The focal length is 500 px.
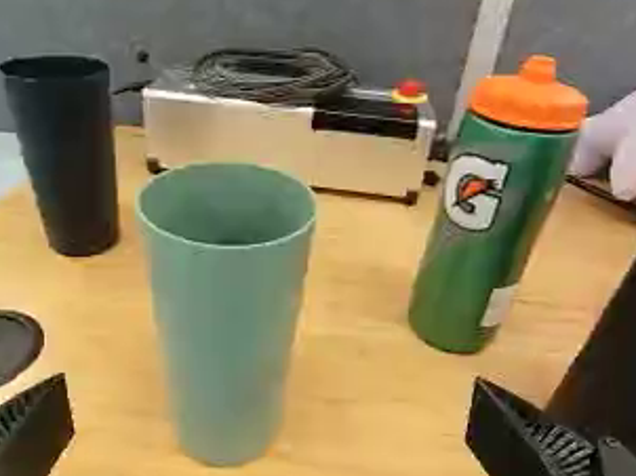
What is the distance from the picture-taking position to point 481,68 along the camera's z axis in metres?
0.765

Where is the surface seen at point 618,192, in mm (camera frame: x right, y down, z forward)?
(353, -52, 638)

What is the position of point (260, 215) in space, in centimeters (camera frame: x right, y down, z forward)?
(-3.5, -1.2, 28.8)

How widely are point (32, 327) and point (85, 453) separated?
5.19 inches

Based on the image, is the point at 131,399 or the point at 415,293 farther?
the point at 415,293

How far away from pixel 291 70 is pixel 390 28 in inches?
6.33

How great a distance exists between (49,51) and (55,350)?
0.595 meters

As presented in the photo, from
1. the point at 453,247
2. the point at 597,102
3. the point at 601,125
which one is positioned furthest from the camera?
the point at 597,102

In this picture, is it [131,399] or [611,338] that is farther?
[131,399]

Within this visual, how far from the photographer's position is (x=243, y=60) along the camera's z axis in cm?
69.0

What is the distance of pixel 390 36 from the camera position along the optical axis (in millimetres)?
751

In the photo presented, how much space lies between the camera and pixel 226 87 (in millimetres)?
598

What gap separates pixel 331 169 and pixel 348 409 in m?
0.339

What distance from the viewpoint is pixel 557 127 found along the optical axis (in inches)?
12.62

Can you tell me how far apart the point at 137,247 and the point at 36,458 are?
14.39 inches

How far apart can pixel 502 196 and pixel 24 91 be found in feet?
1.176

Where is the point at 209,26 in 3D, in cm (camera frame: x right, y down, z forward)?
(-16.2, -30.7, 74.6)

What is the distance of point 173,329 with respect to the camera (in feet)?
0.788

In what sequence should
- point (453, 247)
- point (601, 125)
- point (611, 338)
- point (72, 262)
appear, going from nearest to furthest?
point (611, 338) < point (453, 247) < point (72, 262) < point (601, 125)

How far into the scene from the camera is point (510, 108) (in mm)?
323

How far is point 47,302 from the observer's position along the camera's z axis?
15.85 inches

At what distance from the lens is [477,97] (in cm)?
34.3

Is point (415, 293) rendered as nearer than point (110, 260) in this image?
Yes
